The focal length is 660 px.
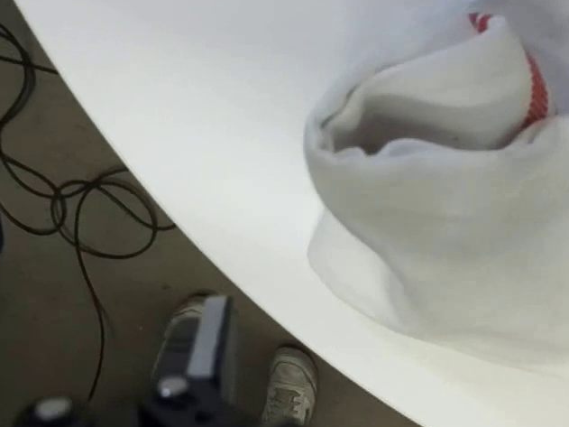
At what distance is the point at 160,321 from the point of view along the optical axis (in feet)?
4.649

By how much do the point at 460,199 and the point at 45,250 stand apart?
132.0 centimetres

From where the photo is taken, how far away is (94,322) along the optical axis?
1.460m

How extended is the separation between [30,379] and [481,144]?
161.7cm

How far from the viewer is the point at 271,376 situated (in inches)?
54.19

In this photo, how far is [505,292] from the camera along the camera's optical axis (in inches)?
9.17

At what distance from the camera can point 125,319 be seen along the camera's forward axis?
1.436 m

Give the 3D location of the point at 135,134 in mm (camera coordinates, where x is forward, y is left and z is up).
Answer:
(306, 68, 36)

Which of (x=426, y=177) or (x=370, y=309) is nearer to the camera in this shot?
(x=426, y=177)

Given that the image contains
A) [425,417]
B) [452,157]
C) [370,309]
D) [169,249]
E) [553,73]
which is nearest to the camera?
[452,157]

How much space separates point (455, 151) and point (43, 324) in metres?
1.463

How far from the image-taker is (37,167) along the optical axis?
1.298 metres

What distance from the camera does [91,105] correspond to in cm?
30.4

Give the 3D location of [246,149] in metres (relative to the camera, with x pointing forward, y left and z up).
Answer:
(0.295, 0.017, 0.028)

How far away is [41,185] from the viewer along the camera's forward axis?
131.6 cm

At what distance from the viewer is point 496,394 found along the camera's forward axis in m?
0.326

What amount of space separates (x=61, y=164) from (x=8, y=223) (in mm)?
210

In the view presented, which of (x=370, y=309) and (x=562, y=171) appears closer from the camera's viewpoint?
(x=562, y=171)

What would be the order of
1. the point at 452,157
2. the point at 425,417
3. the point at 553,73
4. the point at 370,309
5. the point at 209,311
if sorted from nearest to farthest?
the point at 209,311
the point at 452,157
the point at 553,73
the point at 370,309
the point at 425,417

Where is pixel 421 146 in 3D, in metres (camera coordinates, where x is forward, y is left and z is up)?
(0.192, -0.040, 0.019)

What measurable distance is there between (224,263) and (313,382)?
42.98 inches

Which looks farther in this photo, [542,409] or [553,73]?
[542,409]

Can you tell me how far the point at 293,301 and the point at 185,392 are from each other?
0.219 m
